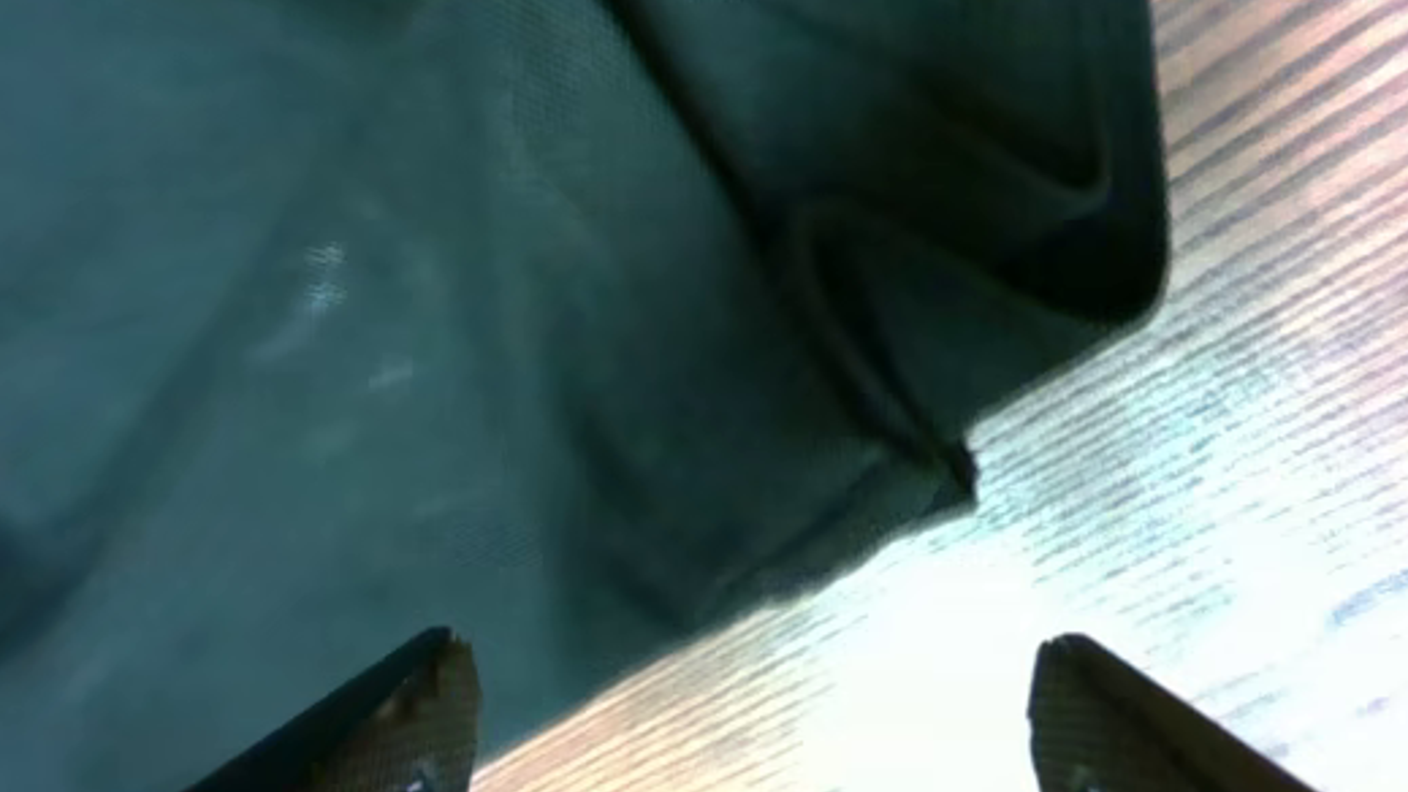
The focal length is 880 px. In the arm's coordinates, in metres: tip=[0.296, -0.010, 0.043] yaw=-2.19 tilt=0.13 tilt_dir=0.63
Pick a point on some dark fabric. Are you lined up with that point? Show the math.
Dark fabric: at (508, 223)
Spot straight below the gripper: (791, 453)
Offset right in the picture ≈ -0.045 m
Offset up in the picture ≈ 0.036 m
Picture right, in the arm's axes = (cos(yaw), sin(yaw)) = (cos(-2.19), sin(-2.19)) = (-0.580, -0.814)
Picture up, in the arm's axes = (-sin(yaw), cos(yaw)) = (0.814, -0.580)
Move = offset right × picture right + offset up × picture up = -0.045 × (-0.580, -0.814) + 0.036 × (0.814, -0.580) = (0.055, 0.016) m
Goal = tip + move = (0.296, -0.010) + (0.055, 0.016) = (0.351, 0.006) m
Distance to move = √(0.055² + 0.016²) = 0.057 m
Lined up (within 0.02 m)? 0.057 ≥ 0.02, so no
